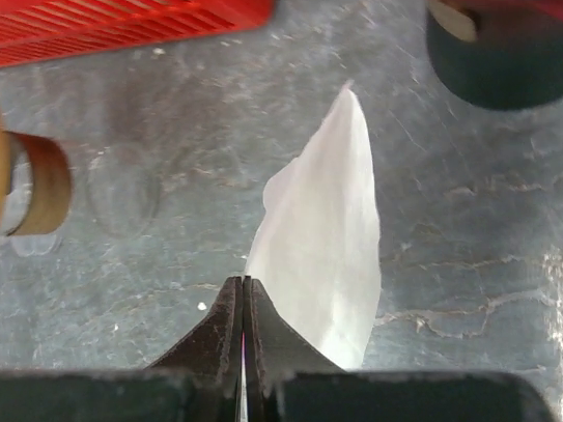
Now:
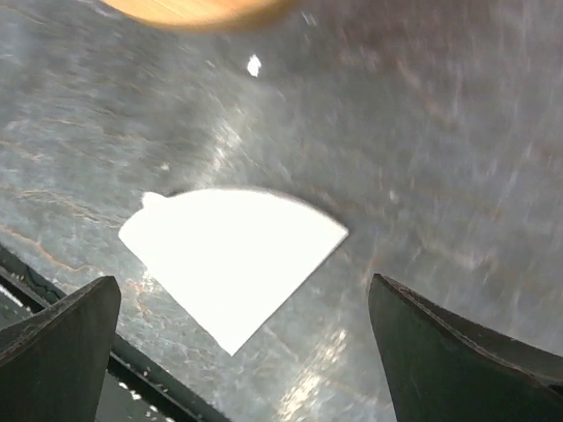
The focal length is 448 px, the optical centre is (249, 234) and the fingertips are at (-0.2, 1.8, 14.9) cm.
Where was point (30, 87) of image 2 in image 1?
[34, 322]
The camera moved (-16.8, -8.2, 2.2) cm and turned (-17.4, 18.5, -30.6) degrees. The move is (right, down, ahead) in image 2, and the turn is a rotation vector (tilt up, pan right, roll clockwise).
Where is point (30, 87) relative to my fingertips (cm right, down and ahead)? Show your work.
In image 1: (34, 322)
Lens distortion: small
Without the rotation = (34, 322) rotated by (17.4, -18.5, 30.6) degrees = (-171, -10)
Parallax in x = -171 - 30 = -201 px
Pixels from centre = -171 - 249 = -420 px
Depth = (focal length * move right - pixels from centre * move ahead) / parallax = (448 * (-16.8) - (-420) * 2.2) / (-201) = (-7526.4 - (-924)) / (-201) = -6602.4 / (-201) = 32.8 cm
Right of the camera ~ -16.2 cm
Down from the camera ~ -10.9 cm
Offset = (right, down, depth) - fingertips = (-16.2, -10.9, 32.8) - (-0.2, 1.8, 14.9) = (-16.0, -12.7, 17.9) cm
Is that point where the fingertips would close? no
